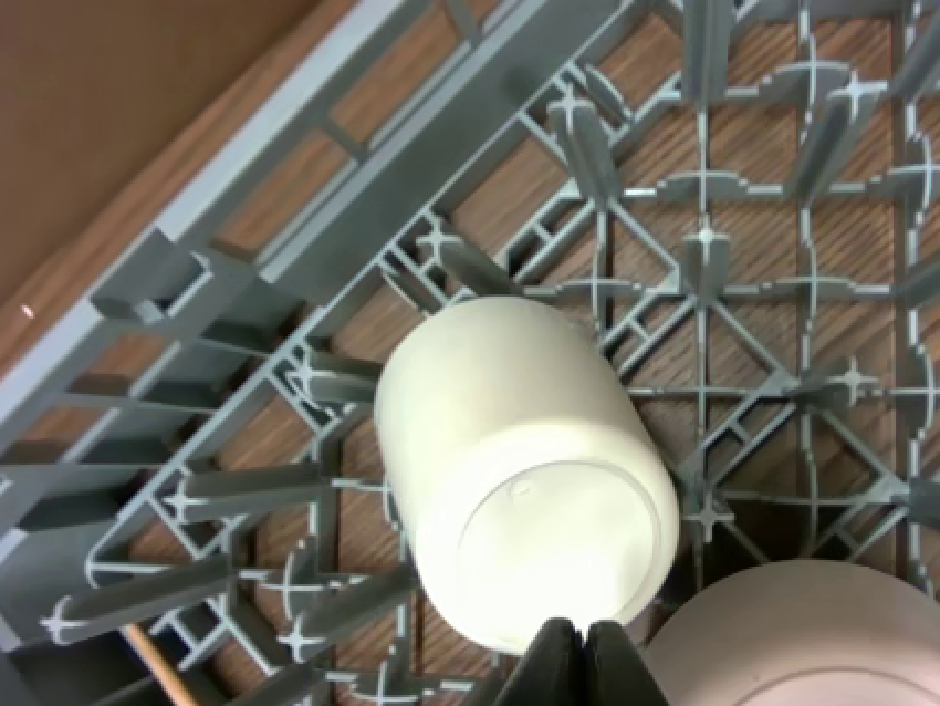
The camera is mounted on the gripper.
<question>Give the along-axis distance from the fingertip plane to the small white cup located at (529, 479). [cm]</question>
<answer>4.3</answer>
